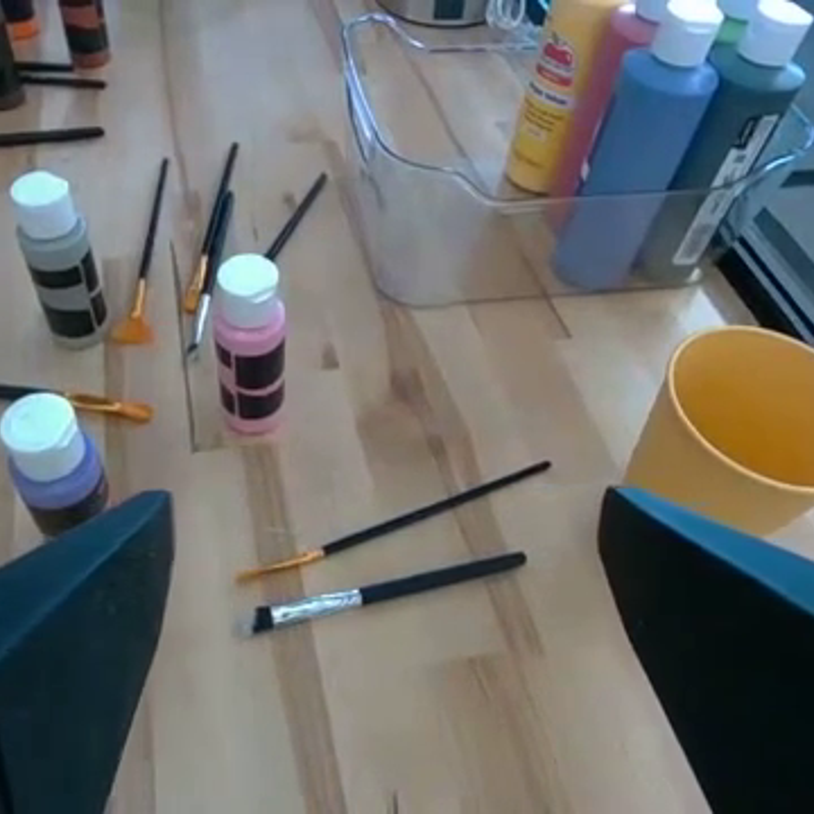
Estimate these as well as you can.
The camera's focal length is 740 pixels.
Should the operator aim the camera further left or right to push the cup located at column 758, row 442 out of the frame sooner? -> Left
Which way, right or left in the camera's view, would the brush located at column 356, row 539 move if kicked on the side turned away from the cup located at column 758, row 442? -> Right
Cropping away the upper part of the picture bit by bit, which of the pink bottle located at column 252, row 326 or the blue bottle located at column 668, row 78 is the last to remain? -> The pink bottle
